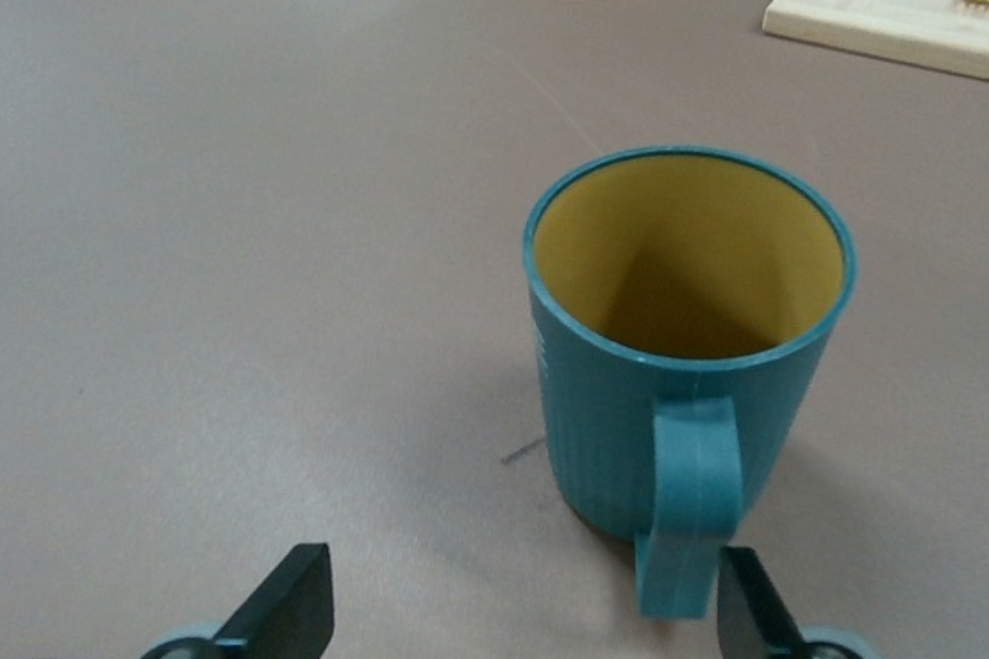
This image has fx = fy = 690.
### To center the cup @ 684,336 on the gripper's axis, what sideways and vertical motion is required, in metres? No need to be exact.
The gripper should go 0.05 metres right and 0.05 metres up.

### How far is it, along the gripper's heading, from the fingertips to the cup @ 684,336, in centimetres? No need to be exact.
9 centimetres more.

